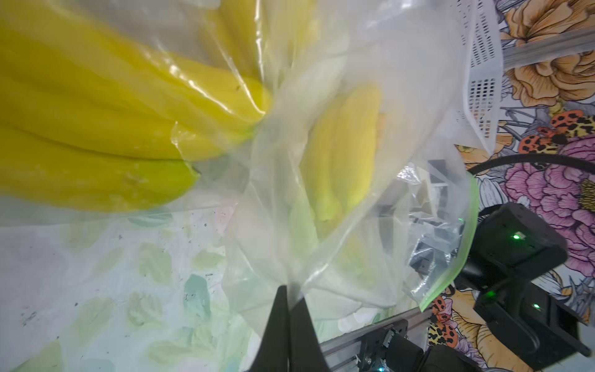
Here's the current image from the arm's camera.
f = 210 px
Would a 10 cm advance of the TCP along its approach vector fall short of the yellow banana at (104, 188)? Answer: no
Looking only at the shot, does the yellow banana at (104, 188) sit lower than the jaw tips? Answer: no
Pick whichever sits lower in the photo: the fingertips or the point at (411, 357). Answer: the point at (411, 357)
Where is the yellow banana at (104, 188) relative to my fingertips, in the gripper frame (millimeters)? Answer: 114 mm left, 26 mm up, 49 mm forward
